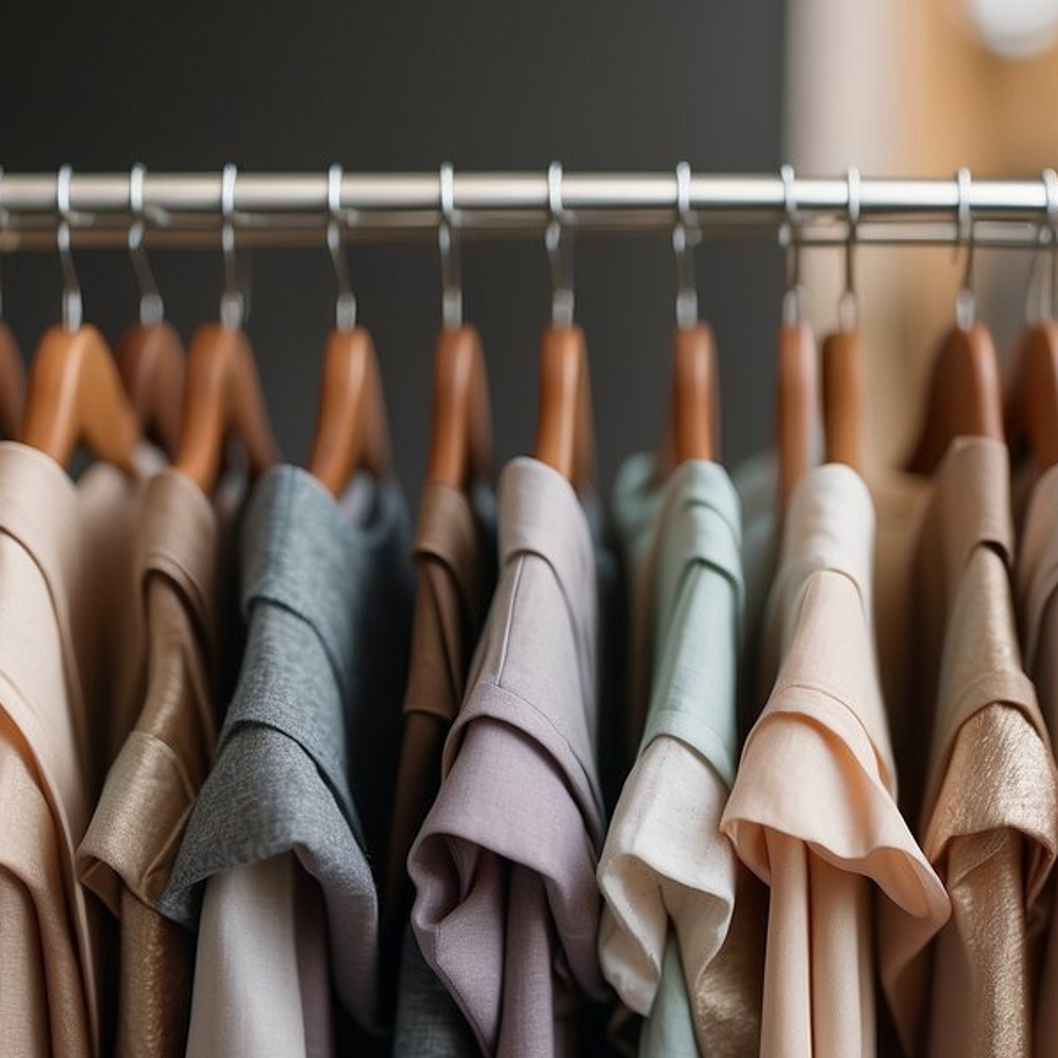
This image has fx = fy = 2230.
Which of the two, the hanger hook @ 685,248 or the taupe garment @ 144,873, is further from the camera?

the hanger hook

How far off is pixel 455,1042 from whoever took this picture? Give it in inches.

about 30.5 inches

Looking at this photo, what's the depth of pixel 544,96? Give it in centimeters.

about 120.4 centimeters

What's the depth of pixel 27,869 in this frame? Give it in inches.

about 29.7 inches

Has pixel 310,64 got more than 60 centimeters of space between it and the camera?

yes

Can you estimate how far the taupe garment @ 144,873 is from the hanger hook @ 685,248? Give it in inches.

about 13.8 inches

